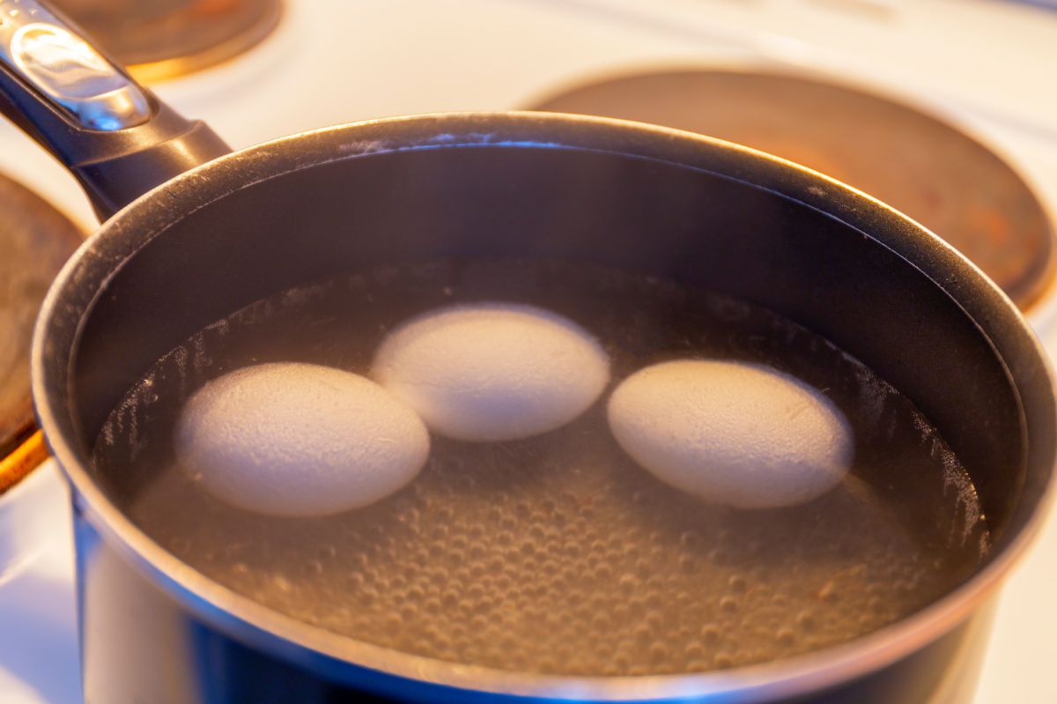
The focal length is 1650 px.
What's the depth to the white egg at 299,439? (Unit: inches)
Somewhere near 13.5 in.
